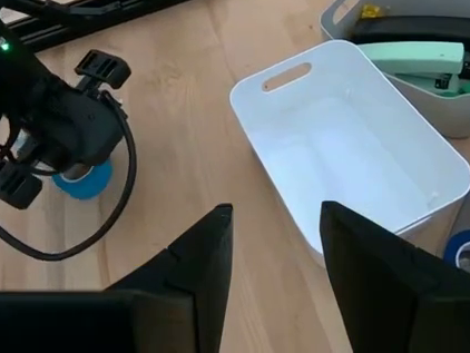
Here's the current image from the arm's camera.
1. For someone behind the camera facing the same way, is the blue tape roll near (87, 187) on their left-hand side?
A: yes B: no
A
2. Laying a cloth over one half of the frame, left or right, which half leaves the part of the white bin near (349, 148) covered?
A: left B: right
B
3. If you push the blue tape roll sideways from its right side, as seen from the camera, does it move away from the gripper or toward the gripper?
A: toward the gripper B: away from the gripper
B
